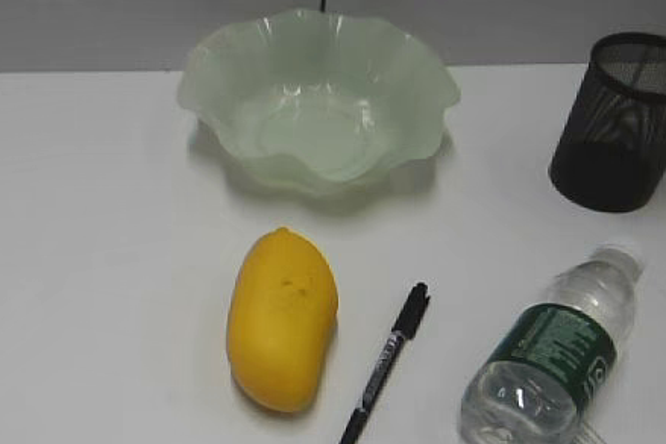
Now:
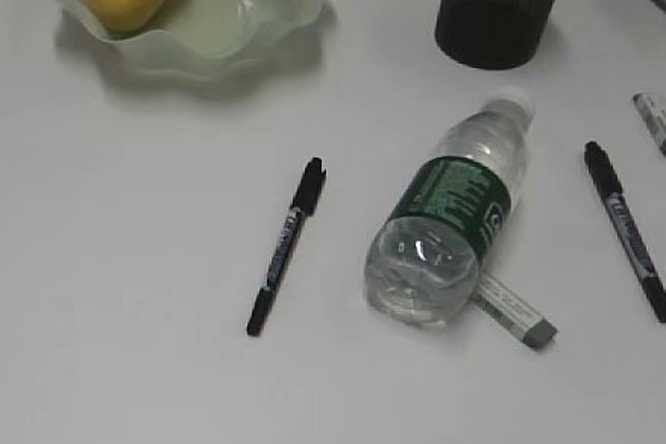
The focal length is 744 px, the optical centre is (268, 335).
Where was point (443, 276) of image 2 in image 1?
[542, 427]
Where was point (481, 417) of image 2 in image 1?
out of view
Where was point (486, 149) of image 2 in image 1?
[594, 300]
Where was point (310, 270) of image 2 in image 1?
[405, 395]
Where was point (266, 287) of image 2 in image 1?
[360, 408]
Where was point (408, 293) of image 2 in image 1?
[503, 435]
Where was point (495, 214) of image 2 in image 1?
[599, 368]
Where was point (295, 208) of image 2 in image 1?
[396, 331]
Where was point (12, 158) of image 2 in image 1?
[137, 253]
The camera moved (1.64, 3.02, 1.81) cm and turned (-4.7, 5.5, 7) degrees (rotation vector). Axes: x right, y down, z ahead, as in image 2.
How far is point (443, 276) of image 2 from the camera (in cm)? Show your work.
In image 1: (542, 427)
Lens distortion: small
Corrected for the turn = (542, 427) rotated by (4.7, -5.5, -7) degrees = (468, 335)
Parallax in y = 335 - 276 = 59 px
Pixels from centre = 335 - 335 = 0 px
Depth = (focal length * move down - pixels from centre * move ahead) / parallax = (744 * 3.02 - 0 * 1.81) / 59 = (2246.88 - 0) / 59 = 2246.88 / 59 = 38.1 cm
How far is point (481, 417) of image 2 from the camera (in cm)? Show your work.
In image 1: out of view, so can't triangulate
Estimated depth ~ 39.0 cm
